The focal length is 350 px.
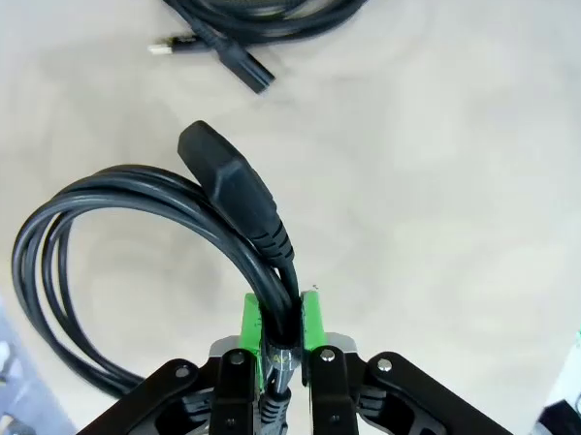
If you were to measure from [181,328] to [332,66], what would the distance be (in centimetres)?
21.7

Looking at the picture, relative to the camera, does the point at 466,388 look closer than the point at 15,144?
No

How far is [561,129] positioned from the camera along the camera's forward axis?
213 millimetres

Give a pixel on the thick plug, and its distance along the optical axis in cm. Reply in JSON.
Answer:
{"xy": [229, 177], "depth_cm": 10.3}

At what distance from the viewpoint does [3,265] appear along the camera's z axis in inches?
9.11

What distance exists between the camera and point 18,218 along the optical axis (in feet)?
0.714

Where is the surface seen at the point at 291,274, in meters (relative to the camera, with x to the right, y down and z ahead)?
(0.000, 0.022, 0.133)

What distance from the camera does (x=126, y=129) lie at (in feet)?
0.661

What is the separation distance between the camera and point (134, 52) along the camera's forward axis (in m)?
0.184

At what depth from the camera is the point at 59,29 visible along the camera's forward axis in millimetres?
172

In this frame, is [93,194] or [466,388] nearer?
[93,194]

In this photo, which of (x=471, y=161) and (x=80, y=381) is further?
(x=80, y=381)

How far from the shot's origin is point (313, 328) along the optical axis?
11.6cm

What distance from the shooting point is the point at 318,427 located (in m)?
0.073

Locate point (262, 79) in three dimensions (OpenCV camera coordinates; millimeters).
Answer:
(-15, -77, 185)

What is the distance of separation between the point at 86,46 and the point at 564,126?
1.141ft

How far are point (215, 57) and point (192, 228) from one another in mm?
119

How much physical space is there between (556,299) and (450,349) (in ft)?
0.410
